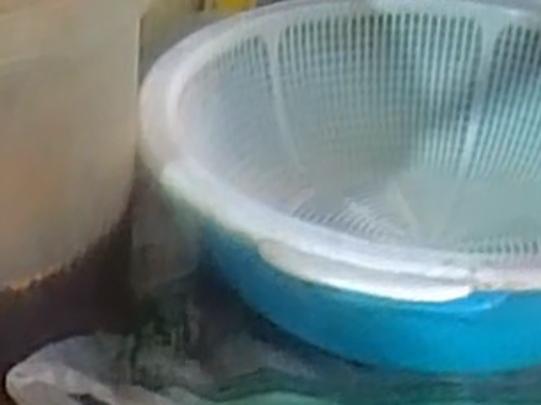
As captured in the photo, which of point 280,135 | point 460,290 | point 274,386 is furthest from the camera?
point 280,135

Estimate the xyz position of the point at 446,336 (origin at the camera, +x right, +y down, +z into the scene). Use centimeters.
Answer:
(6.4, 4.9, 41.7)

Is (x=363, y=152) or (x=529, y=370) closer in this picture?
(x=529, y=370)

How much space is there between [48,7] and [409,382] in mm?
195

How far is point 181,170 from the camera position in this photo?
1.371ft

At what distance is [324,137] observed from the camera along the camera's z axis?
55.4cm

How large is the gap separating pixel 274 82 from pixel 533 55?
12.2 cm

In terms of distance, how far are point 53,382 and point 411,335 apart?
13.1 centimetres

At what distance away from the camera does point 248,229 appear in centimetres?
39.0

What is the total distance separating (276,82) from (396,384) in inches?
6.66

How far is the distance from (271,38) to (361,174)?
3.30 inches

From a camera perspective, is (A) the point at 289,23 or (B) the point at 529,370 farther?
(A) the point at 289,23

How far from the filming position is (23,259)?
0.39 metres

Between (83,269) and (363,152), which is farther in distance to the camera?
(363,152)

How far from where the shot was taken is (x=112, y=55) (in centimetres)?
35.4

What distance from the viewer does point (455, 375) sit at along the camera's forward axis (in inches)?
17.07

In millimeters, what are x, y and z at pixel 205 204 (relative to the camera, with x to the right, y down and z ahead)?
(-22, 1, 402)

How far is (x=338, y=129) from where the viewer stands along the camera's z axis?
1.828 ft

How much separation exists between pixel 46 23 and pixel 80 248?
0.10m

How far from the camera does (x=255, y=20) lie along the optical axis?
0.52 meters

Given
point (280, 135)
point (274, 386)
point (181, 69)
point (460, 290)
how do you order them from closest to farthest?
1. point (460, 290)
2. point (274, 386)
3. point (181, 69)
4. point (280, 135)

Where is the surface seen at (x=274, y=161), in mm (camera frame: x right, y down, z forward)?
(2, -19, 538)

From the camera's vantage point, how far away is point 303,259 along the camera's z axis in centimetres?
36.8
